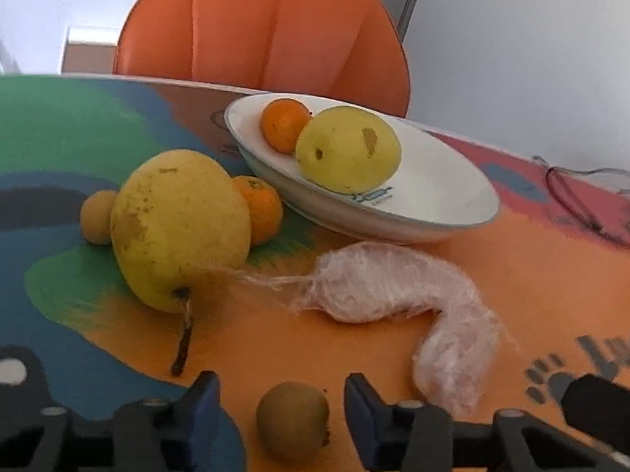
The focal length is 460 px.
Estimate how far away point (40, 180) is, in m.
0.254
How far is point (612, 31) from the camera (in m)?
0.808
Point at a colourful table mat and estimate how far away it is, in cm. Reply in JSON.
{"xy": [539, 282], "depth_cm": 31.0}
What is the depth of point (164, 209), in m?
0.169
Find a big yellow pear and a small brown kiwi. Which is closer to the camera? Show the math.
Big yellow pear: pixel (178, 226), depth ~ 16.7 cm
Small brown kiwi: pixel (293, 420), depth ~ 14.3 cm
Compare the depths: 14.3 < 16.7
Closer: small brown kiwi
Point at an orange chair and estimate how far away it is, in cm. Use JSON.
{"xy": [265, 28], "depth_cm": 69.2}
